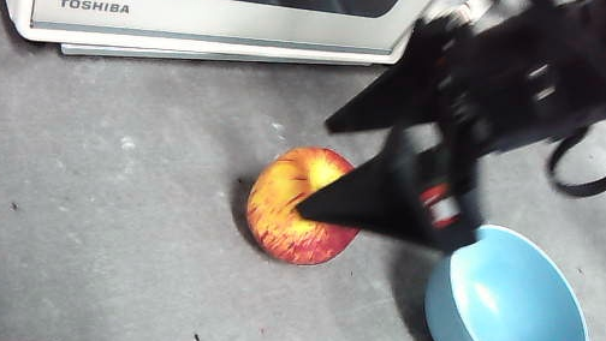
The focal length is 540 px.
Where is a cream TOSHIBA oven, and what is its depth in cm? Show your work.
Pixel: (224, 11)
Endpoints: (7, 13), (421, 13)
Span in pixels = 421 - 7 = 414 px
True span ~ 30.7 cm
Distance = focal length * true span / span in pixels = 540 * 30.7 / 414 = 40.0 cm
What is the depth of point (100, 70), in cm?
37.9
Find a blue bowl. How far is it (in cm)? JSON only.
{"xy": [508, 310], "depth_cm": 43.0}
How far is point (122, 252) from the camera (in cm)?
32.4
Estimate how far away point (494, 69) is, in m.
0.273
